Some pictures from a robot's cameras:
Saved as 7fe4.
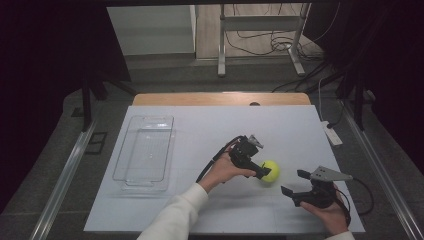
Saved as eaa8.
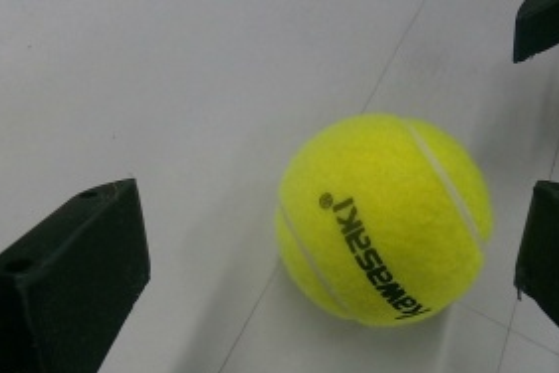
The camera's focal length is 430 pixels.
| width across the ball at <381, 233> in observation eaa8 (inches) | 2.3 |
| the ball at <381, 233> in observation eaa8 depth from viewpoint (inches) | 4.3 |
